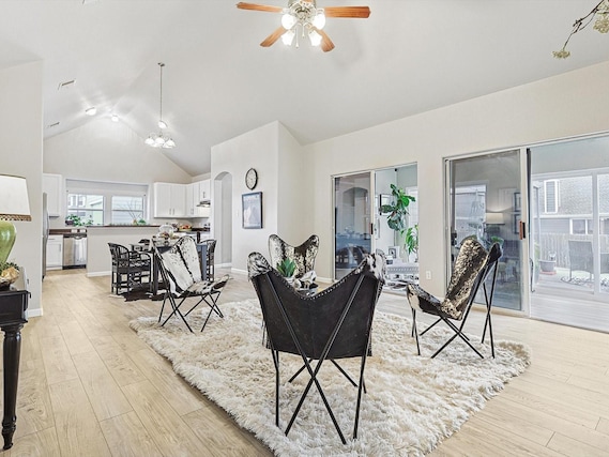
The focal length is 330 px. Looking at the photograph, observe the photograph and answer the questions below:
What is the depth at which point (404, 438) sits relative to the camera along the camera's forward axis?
1.59 metres

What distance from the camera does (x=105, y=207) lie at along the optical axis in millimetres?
9119

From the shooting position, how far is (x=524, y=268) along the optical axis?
12.8 ft

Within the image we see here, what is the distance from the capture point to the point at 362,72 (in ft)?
14.5

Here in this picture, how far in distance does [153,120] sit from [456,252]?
725 centimetres

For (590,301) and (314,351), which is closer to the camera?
(314,351)

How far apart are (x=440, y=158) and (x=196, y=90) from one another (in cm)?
447

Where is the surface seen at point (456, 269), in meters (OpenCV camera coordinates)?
(1.39, 0.37, 3.02)

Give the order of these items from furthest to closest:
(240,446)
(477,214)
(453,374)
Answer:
1. (477,214)
2. (453,374)
3. (240,446)

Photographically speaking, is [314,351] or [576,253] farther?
[576,253]

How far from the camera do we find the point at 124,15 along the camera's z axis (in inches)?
137

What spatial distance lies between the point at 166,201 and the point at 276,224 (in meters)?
4.86

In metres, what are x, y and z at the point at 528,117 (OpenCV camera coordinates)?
(2.54, -1.27, 3.77)

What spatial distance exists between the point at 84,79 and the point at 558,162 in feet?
25.1

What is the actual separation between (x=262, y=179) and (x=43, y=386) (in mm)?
4834

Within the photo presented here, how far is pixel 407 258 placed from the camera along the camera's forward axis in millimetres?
6779

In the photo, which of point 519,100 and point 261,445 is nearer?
point 261,445

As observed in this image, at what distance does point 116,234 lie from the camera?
681cm

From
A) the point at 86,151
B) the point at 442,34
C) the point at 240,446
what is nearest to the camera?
the point at 240,446

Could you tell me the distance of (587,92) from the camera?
133 inches

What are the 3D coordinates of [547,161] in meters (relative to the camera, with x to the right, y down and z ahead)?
(4.20, -1.17, 5.73)

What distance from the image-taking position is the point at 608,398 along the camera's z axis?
2048 mm

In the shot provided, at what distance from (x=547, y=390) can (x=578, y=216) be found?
15.7ft
